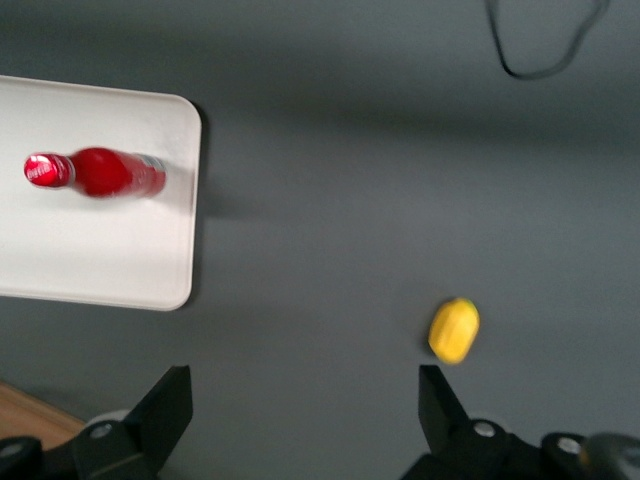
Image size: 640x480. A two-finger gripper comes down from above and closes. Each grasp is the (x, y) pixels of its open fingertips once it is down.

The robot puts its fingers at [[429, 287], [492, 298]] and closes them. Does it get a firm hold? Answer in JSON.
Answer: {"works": false, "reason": "slips"}

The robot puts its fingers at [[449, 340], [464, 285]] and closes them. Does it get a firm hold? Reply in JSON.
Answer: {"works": false, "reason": "finger_hits_object"}

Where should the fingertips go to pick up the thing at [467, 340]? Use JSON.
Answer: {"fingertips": [[419, 318], [479, 335]]}

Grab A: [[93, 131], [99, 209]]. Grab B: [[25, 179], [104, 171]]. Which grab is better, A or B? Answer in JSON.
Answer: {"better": "B", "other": "slips"}

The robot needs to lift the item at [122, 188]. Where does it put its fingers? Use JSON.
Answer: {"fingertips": [[74, 132], [84, 210]]}

